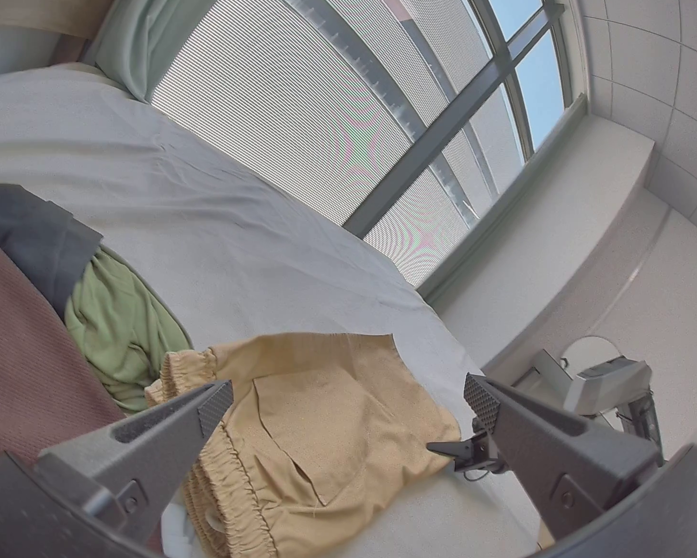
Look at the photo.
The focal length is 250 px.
Input: How far into the scene is the spot at (334, 98), counting from the camera (millimeters)? Number only.
Output: 1002
Input: I need the actual distance from the spot at (430, 72) to the spot at (536, 334), not the on-screen one. (Unit: millimeters) Number only.
Output: 2484
Input: From where this photo was taken, how far away is the spot at (355, 451) (millimeters)? Number only.
Output: 236
